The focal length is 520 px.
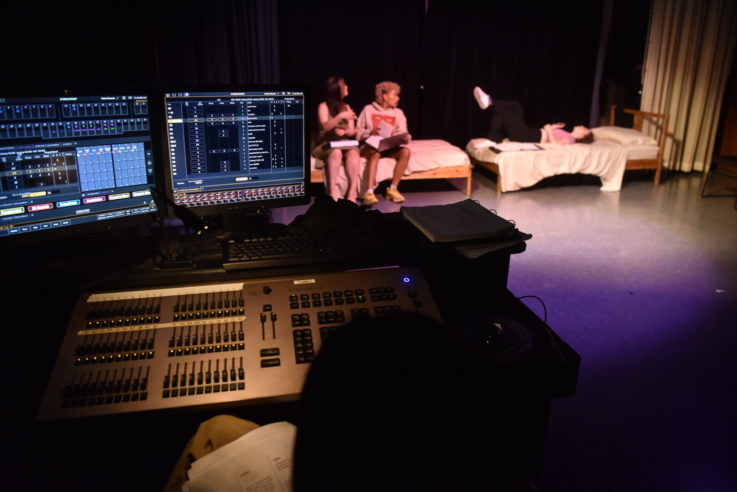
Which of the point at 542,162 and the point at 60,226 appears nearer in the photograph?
the point at 60,226

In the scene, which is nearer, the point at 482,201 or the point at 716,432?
the point at 716,432

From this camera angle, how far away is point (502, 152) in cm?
512

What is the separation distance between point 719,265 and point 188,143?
11.3ft

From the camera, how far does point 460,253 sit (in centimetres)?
133

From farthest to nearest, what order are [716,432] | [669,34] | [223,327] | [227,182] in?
[669,34] > [716,432] > [227,182] > [223,327]

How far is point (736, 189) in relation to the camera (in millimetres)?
5242

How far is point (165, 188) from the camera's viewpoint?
1.40 m

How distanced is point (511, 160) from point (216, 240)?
4136 millimetres

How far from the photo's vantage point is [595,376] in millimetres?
2258

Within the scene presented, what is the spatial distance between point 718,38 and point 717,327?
436 centimetres

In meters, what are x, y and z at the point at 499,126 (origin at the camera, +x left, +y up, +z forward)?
(-1.41, 1.28, 5.61)

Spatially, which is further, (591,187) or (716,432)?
(591,187)

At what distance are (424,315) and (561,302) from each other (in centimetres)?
250

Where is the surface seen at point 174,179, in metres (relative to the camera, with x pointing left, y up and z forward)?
(0.52, 0.18, 1.41)

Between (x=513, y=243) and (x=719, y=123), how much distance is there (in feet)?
19.9

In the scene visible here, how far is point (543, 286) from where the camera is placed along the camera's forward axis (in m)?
3.13

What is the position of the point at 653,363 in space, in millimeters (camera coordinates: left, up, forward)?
(-1283, -527, 2352)

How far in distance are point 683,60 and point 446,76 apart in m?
2.62

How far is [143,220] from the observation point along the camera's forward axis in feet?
4.47

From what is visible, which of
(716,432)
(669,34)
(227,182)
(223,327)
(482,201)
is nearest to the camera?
(223,327)

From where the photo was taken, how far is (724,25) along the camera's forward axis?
18.0ft

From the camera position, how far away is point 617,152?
5285mm
